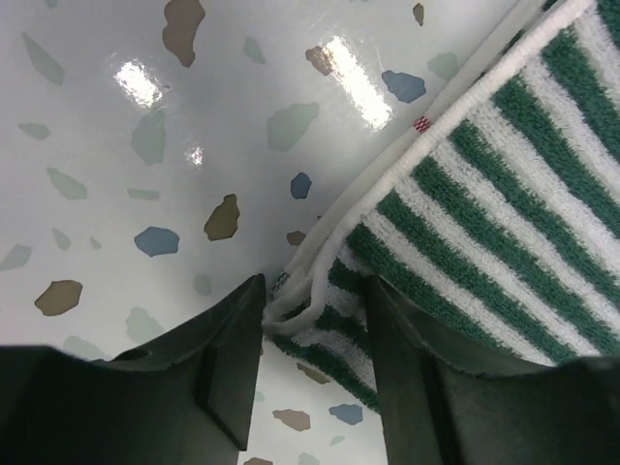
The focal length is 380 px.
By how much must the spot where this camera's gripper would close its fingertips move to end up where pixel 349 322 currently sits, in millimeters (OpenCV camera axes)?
(14, 15, 2)

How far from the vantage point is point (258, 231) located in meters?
0.143

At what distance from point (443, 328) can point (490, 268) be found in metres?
0.065

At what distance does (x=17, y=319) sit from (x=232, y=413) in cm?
11.0

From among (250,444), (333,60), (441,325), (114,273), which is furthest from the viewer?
(250,444)

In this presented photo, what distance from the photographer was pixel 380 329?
0.117 m

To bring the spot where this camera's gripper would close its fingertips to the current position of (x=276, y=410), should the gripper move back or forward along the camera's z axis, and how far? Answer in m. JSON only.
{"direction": "forward", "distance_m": 0.031}

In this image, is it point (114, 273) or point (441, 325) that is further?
point (114, 273)

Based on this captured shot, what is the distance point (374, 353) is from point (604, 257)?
10.2cm

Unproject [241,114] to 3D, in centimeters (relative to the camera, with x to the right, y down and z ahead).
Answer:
(-2.5, -4.1, 12.7)

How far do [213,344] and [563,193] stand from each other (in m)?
0.129

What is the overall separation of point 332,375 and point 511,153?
11.0 cm

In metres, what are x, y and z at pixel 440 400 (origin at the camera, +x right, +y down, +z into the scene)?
(0.020, 0.026, 0.061)

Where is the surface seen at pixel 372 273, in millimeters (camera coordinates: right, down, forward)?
(20, 13, 143)

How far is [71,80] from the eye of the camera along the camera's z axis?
0.117 meters

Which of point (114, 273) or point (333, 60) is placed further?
point (114, 273)

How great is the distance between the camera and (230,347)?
3.62 inches

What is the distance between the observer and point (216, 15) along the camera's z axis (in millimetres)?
114

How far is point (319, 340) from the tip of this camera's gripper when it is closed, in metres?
0.022

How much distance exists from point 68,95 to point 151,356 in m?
0.095

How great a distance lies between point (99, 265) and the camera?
0.142 m

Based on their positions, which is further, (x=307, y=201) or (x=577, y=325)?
(x=577, y=325)

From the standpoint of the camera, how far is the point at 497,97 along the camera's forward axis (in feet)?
0.395

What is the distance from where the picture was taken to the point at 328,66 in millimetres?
124

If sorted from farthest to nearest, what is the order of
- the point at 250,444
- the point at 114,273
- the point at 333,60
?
the point at 250,444 > the point at 114,273 > the point at 333,60

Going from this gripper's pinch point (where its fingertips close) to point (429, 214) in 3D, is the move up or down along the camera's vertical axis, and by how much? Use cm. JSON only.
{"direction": "up", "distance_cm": 2.6}

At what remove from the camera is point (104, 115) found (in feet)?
0.400
